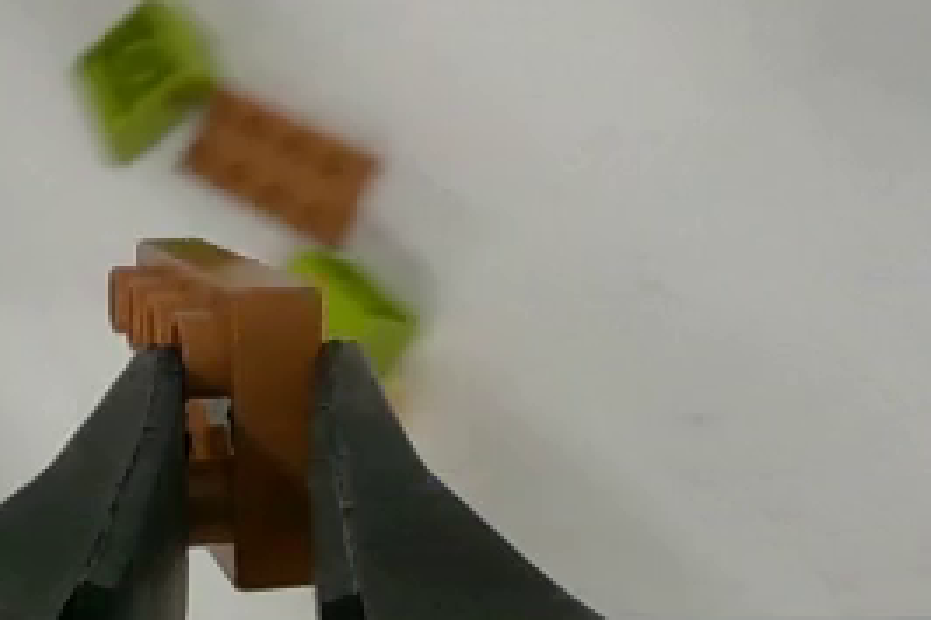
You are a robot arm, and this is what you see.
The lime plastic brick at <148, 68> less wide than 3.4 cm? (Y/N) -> N
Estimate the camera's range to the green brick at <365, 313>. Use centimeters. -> approx. 37 cm
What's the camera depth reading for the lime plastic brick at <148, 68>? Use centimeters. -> approx. 44 cm
